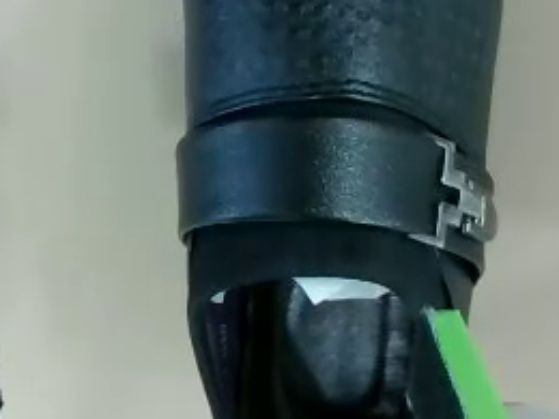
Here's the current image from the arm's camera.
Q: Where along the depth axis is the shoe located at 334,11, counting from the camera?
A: 16.5 centimetres
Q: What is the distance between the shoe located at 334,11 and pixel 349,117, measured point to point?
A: 2.3 centimetres
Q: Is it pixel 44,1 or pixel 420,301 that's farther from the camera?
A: pixel 44,1
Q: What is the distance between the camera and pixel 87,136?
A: 26.7 centimetres
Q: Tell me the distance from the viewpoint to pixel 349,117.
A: 16.4 centimetres
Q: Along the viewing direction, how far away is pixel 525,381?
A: 29.0 centimetres
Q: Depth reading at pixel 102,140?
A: 26.7 centimetres
